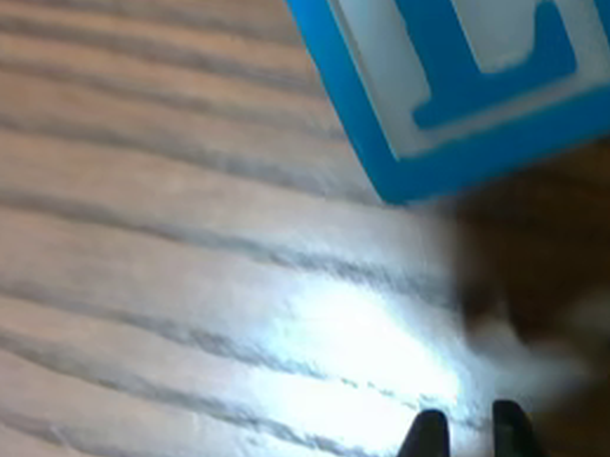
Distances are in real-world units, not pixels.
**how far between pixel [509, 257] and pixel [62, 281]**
~7 centimeters

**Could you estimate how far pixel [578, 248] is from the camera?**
~10 centimeters

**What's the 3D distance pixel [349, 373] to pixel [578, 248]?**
~4 centimeters

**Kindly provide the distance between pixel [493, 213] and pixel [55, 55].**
~7 centimeters

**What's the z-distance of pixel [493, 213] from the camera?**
~10 centimeters

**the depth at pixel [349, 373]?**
~12 centimeters

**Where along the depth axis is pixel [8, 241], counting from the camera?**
~13 centimeters

